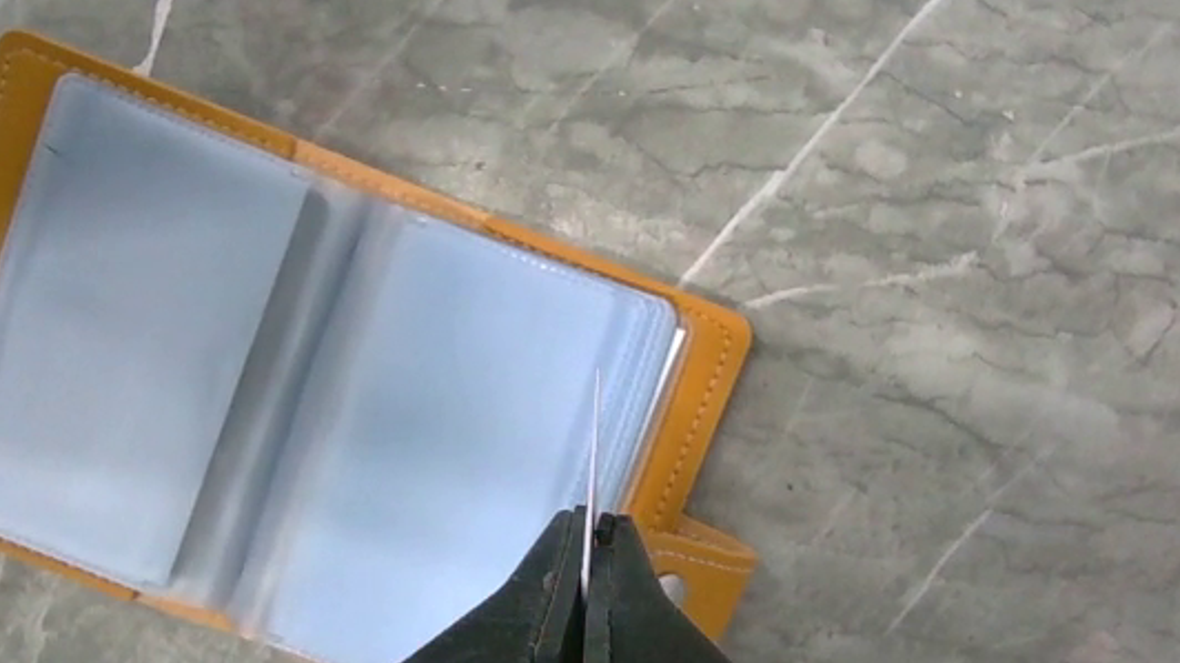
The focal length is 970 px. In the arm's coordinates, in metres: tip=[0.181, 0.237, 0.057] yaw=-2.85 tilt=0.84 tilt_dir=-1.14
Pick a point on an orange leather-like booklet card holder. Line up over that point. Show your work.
Orange leather-like booklet card holder: pixel (282, 380)
Spot straight below the gripper: (635, 499)
Offset right in the image ≈ -0.071 m
Offset up in the image ≈ 0.023 m
Image right, in the arm's axes = (cos(yaw), sin(yaw)) = (cos(-2.85), sin(-2.85)) = (-0.958, -0.287)
Image up, in the arm's axes = (-sin(yaw), cos(yaw)) = (0.287, -0.958)
Move = offset right · image right + offset up · image up = -0.071 · (-0.958, -0.287) + 0.023 · (0.287, -0.958) = (0.075, -0.002) m
New position = tip + move = (0.181, 0.237) + (0.075, -0.002) = (0.256, 0.235) m
Distance to move = √(0.075² + (-0.002)²) = 0.075 m
Lined up already (within 0.02 m)? 0.075 ≥ 0.02, so no
